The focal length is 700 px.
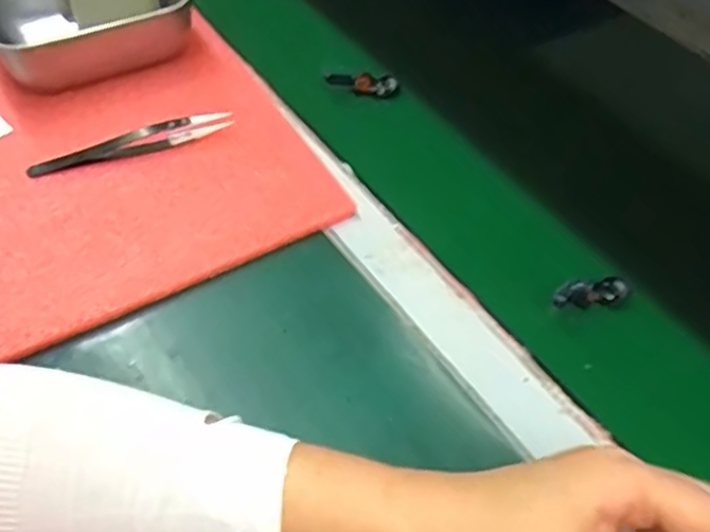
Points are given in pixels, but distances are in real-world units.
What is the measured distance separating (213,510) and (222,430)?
3.2 centimetres

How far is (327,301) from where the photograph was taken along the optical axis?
14.92 inches

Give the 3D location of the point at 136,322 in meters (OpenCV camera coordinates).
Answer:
(-0.115, 0.030, 0.370)

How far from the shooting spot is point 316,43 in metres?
0.636

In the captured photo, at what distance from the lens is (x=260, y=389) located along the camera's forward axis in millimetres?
351

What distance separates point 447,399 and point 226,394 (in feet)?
0.360

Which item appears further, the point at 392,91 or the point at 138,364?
the point at 392,91

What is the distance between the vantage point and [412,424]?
0.337 metres

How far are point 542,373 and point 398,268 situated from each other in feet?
0.315

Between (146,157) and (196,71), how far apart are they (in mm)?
89

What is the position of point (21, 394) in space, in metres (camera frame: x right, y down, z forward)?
(-0.129, 0.050, 0.272)

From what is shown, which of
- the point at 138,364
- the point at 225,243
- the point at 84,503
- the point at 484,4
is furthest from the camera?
the point at 484,4

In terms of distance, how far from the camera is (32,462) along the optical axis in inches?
10.02

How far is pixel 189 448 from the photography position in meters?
0.268

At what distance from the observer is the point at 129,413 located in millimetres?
276

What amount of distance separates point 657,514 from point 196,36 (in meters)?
0.413

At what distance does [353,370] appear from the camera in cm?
35.4

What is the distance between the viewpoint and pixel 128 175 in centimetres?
42.6

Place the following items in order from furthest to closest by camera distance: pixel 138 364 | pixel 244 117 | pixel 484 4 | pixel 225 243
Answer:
1. pixel 484 4
2. pixel 244 117
3. pixel 225 243
4. pixel 138 364

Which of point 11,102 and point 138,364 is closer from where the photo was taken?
point 138,364

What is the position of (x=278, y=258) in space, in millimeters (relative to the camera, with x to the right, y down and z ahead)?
(-43, -4, 395)

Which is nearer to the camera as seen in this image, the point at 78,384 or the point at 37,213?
the point at 78,384

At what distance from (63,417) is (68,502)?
0.033 m
